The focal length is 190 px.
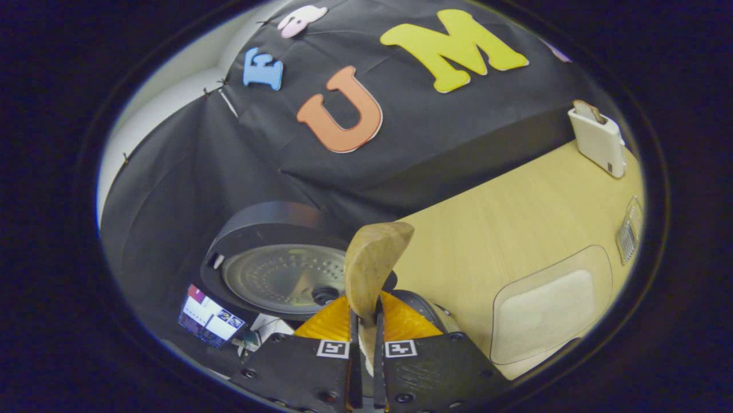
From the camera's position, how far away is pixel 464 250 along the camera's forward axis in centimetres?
41.5

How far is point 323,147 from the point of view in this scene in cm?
67.3

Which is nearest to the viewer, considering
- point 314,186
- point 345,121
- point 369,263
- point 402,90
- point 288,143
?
point 369,263

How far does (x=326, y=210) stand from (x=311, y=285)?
2.317ft

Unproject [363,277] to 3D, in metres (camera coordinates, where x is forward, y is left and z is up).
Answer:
(0.101, 0.000, -0.034)

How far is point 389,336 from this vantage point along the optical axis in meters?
0.079

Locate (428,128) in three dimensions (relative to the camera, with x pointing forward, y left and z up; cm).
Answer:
(48.0, -19.5, 32.3)

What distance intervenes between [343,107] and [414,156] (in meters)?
0.309

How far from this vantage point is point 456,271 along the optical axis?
38.8cm

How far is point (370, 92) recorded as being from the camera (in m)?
0.457

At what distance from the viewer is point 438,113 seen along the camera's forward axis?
428mm

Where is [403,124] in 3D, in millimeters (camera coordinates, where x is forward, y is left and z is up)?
(502, -124, 348)

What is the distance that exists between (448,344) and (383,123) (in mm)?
629

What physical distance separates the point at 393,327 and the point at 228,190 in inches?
38.01

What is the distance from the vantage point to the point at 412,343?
0.065 metres

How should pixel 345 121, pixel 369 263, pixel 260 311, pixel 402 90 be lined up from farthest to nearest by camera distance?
pixel 345 121
pixel 402 90
pixel 260 311
pixel 369 263

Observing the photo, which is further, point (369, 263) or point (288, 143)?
point (288, 143)

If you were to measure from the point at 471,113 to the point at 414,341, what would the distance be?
591mm

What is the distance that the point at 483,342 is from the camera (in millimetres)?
216

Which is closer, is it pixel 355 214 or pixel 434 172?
pixel 434 172

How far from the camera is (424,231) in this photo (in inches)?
22.53

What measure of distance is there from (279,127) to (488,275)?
923mm

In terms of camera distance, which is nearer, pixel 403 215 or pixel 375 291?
pixel 375 291
